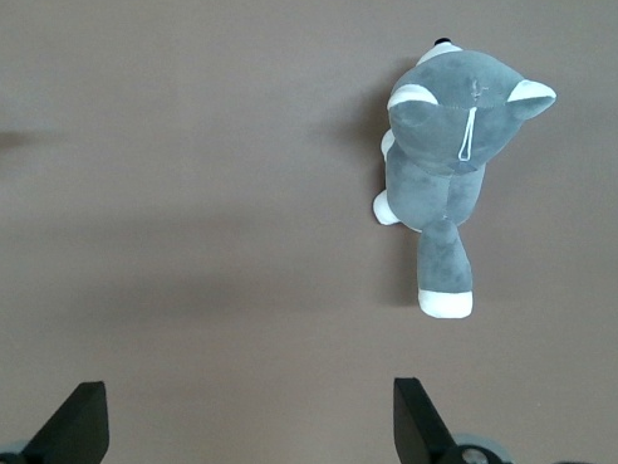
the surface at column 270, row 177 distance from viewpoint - 56.3 cm
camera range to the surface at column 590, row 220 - 58.7 cm
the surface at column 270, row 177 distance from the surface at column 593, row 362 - 45.5 cm
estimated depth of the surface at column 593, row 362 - 61.8 cm
